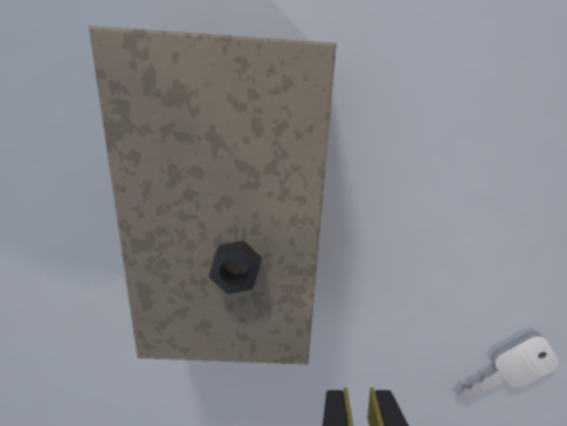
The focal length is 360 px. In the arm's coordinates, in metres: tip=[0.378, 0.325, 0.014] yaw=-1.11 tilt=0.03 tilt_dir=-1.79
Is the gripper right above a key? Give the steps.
Key: at (514, 365)
Spot straight below the gripper: (343, 334)
Offset right in the picture ~ 0.078 m
Offset up in the picture ~ -0.016 m
Picture right, in the arm's axes = (cos(yaw), sin(yaw)) = (cos(-1.11), sin(-1.11)) = (0.445, -0.896)
Picture up, in the arm's axes = (-sin(yaw), cos(yaw)) = (0.896, 0.445)
Move = offset right * picture right + offset up * picture up = 0.078 * (0.445, -0.896) + (-0.016) * (0.896, 0.445) = (0.020, -0.077) m
New position = tip + move = (0.378, 0.325) + (0.020, -0.077) = (0.398, 0.248) m
Length of the move = sqrt(0.020**2 + (-0.077)**2) = 0.080 m
Lined up (within 0.02 m)? 0.080 >= 0.02, so no
